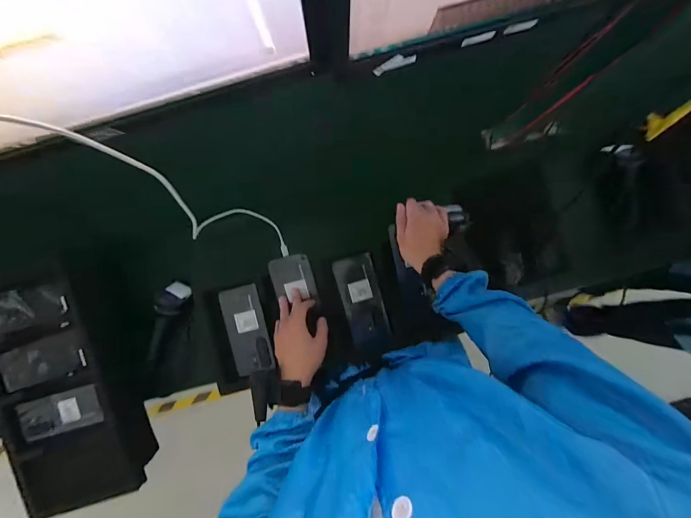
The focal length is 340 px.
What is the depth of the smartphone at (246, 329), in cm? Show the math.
Edges: (236, 287), (257, 370)
Actual span across the view ≈ 16.4 cm
Span in the image = √((257 - 236)² + (370 - 287)²) = 86 px
Depth = focal length × actual span / span in the image = 340 × 16.4 / 86 = 64.8 cm
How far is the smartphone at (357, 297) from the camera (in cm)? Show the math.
Edges: (349, 257), (376, 351)
Actual span across the view ≈ 18.8 cm
Span in the image = √((376 - 349)² + (351 - 257)²) = 98 px
Depth = focal length × actual span / span in the image = 340 × 18.8 / 98 = 65.2 cm
